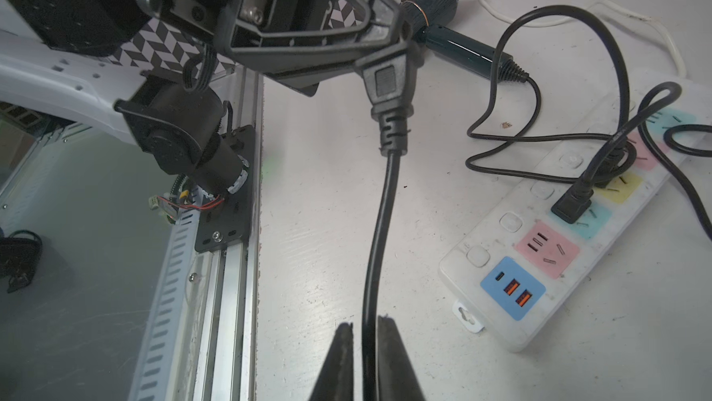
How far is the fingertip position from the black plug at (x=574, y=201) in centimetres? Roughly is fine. Approx. 22 centimetres
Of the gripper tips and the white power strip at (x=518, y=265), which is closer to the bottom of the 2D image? The gripper tips
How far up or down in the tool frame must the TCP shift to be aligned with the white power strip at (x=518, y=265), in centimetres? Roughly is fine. 7 centimetres down
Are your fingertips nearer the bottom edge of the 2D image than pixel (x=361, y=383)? Nope
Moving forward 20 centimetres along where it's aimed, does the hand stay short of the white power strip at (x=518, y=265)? Nope
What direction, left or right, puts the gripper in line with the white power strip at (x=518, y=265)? Right
